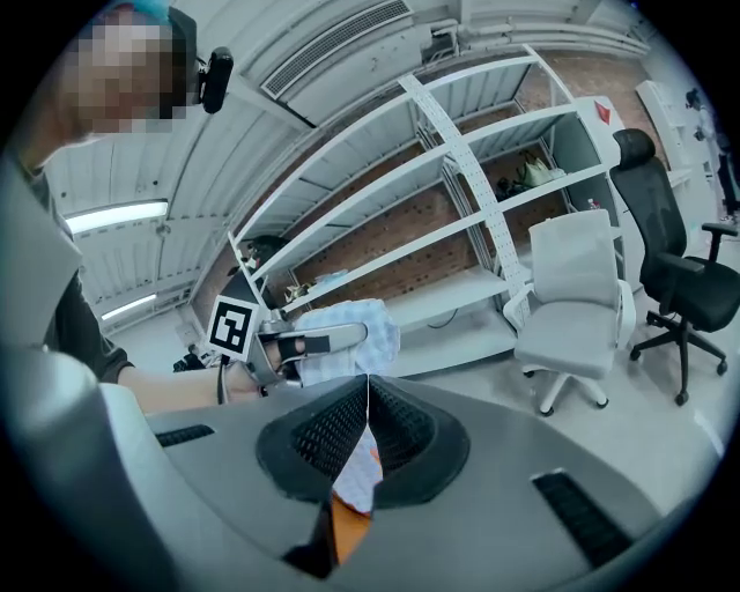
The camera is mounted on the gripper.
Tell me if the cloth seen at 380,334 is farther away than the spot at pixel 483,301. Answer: no
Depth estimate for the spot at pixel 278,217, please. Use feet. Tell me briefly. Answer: Approximately 5.0 ft.
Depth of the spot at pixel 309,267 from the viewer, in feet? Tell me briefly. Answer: 6.7 ft or so.
